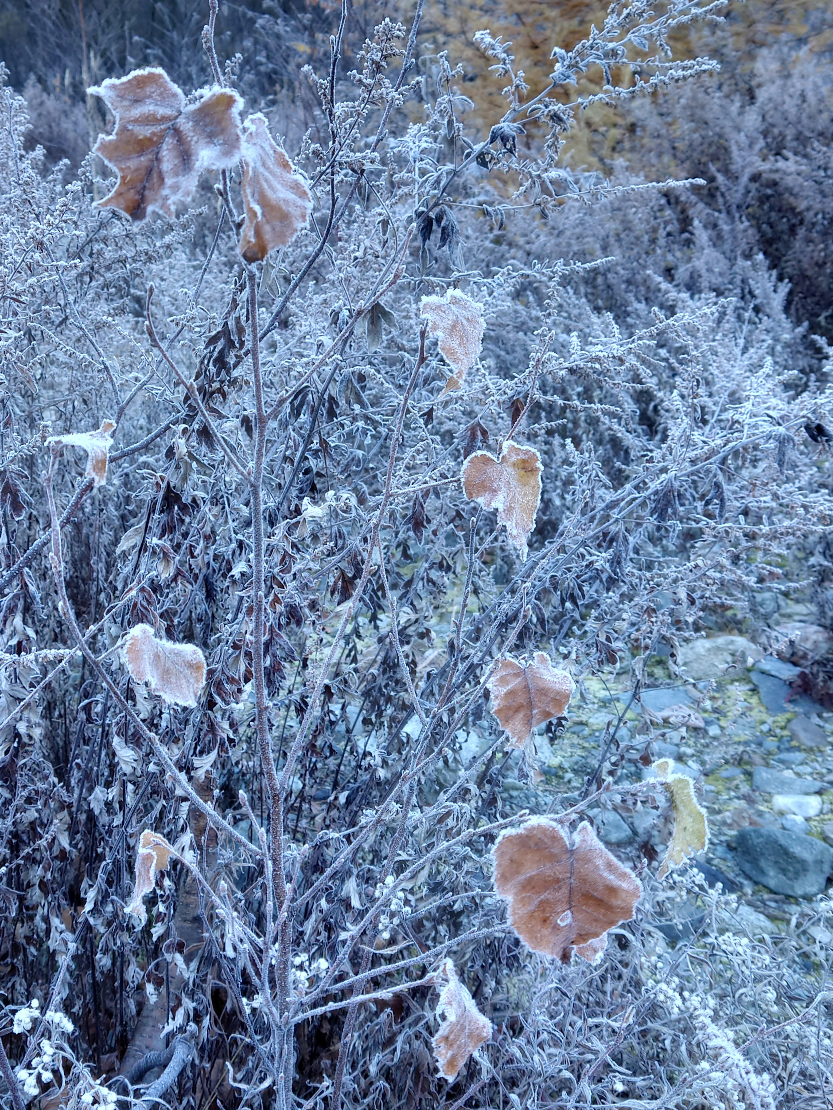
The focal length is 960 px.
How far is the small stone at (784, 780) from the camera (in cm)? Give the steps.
Edges: (752, 779), (817, 784)
Physical size ~ 14.8 cm
Size in pixels = sqrt((817 - 752)**2 + (784 - 779)**2) = 65 px
Distance from the camera = focal length * physical size / size in pixels = 960 * 14.8 / 65 = 218.6 cm
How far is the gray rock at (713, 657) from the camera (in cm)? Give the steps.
Edges: (676, 664), (760, 649)
Physical size ~ 23.0 cm
Size in pixels = sqrt((760 - 676)**2 + (664 - 649)**2) = 85 px
Distance from the camera = focal length * physical size / size in pixels = 960 * 23.0 / 85 = 259.8 cm
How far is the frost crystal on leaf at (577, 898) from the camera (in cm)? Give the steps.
Edges: (495, 887), (642, 887)
Physical size ~ 11.0 cm
Size in pixels = 642 - 495 = 147 px
Distance from the camera = focal length * physical size / size in pixels = 960 * 11.0 / 147 = 71.8 cm
